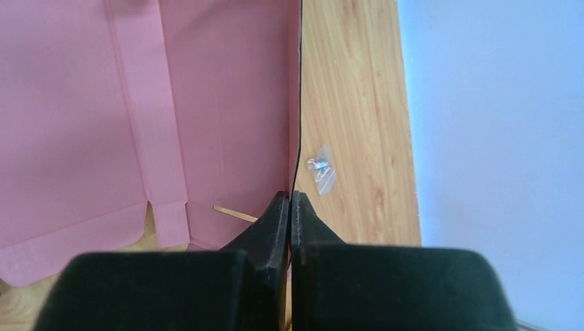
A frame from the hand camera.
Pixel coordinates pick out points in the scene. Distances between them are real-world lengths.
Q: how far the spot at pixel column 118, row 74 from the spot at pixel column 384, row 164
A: 0.400 m
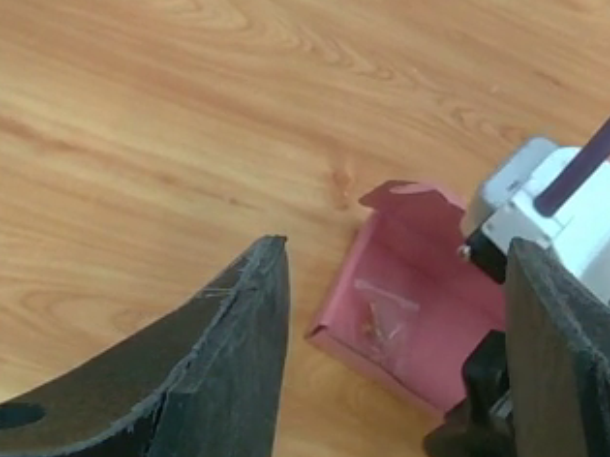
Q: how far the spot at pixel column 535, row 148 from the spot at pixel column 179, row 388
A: 0.225 m
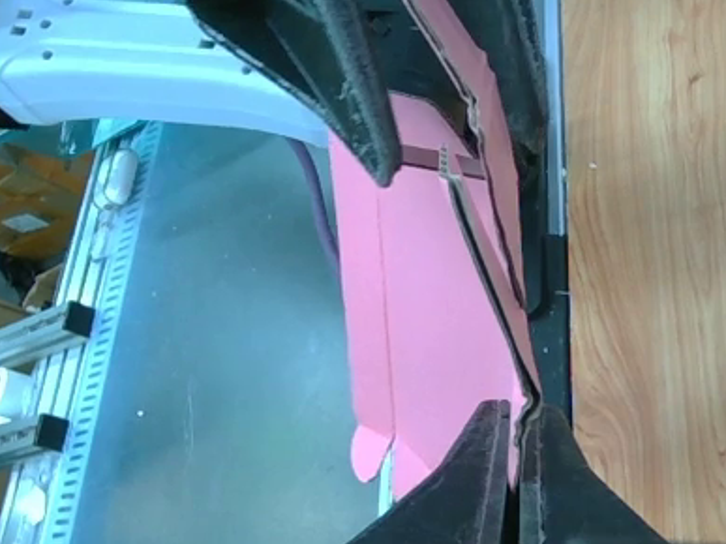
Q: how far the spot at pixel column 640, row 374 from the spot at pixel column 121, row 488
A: 0.451 m
